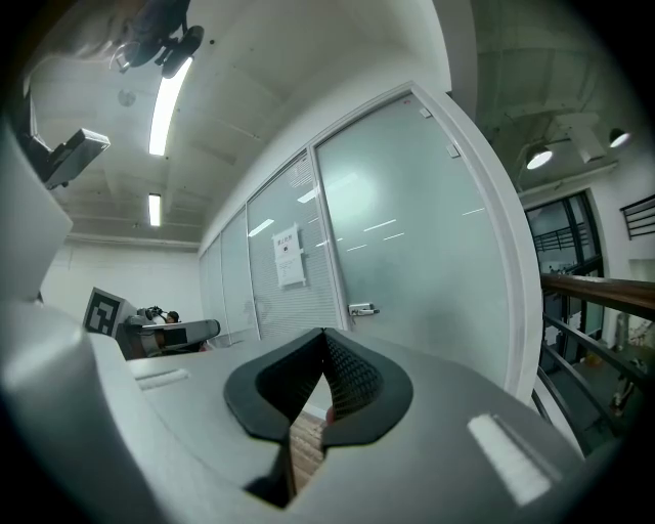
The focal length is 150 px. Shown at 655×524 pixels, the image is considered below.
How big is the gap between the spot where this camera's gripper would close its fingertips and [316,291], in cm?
92.6

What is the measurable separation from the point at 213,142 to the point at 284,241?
2367 mm

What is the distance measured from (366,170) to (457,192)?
1.677ft

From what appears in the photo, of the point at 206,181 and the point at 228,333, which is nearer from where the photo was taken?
the point at 228,333

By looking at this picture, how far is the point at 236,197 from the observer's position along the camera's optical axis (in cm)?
186.3

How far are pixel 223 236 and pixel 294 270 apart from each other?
176.4 centimetres

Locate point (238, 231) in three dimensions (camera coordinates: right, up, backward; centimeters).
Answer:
(-112.8, 32.1, -176.1)

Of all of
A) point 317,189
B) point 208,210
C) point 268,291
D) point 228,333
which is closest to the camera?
point 317,189

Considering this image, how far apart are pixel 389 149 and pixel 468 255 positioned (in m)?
0.693

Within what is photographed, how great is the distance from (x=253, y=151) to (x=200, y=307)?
3.916m

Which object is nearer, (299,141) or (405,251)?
(405,251)

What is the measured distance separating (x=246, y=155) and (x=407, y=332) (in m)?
2.711

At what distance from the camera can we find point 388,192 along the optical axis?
2.502 feet

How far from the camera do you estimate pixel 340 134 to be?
3.097 feet

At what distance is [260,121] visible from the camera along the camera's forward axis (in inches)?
61.20

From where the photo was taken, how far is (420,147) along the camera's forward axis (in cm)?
64.5

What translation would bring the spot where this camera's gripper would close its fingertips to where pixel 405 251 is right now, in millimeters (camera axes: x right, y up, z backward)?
(387, 83, -609)

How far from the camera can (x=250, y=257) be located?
1549mm

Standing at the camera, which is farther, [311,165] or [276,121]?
[276,121]

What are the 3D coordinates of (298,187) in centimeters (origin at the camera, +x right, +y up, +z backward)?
(-24.3, 55.4, -115.3)

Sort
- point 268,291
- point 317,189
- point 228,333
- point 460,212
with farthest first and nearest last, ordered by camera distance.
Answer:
point 228,333, point 268,291, point 317,189, point 460,212

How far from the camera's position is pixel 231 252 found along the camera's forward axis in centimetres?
188.1

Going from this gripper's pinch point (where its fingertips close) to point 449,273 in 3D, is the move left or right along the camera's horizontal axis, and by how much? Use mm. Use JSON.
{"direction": "right", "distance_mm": 553}

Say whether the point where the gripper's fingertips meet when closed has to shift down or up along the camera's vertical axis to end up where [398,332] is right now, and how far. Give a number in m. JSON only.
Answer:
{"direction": "down", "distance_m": 0.338}

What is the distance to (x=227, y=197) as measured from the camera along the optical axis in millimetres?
2129

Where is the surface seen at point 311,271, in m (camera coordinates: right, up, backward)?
(-0.118, -0.098, -1.045)

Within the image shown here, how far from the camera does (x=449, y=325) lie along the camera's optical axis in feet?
1.893
